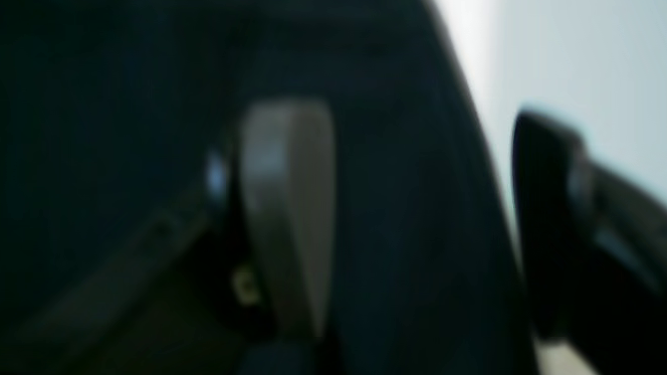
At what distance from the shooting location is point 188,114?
19.1 cm

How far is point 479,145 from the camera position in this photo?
188 mm

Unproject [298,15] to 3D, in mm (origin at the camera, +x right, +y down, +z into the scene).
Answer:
(-11, -61, 198)

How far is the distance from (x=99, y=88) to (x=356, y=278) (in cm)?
10.4

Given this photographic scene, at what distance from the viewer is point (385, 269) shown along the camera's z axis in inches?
7.16

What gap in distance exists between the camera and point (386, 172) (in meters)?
0.188

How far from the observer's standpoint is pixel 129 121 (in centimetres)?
19.2

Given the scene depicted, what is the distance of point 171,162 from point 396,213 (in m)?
0.075

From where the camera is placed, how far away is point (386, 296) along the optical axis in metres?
0.180

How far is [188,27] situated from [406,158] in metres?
0.085

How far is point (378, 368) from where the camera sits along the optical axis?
175mm

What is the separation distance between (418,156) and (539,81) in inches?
2.89

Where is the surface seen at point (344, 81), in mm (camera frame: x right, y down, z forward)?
(5, -37, 196)

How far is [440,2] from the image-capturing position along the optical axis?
0.732 feet

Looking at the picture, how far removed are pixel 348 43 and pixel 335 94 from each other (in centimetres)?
1.9

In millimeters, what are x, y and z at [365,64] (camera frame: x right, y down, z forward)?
(12, -43, 196)

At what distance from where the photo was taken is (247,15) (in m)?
0.198

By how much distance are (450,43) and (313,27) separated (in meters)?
0.058
